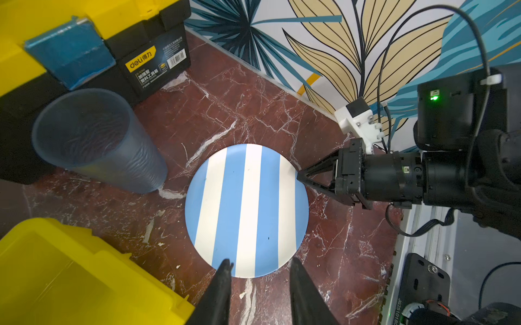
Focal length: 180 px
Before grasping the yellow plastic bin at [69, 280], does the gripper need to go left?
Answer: yes
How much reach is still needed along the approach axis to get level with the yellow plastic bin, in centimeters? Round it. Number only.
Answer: 9
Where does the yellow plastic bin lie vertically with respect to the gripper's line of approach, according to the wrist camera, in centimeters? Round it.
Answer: down by 15
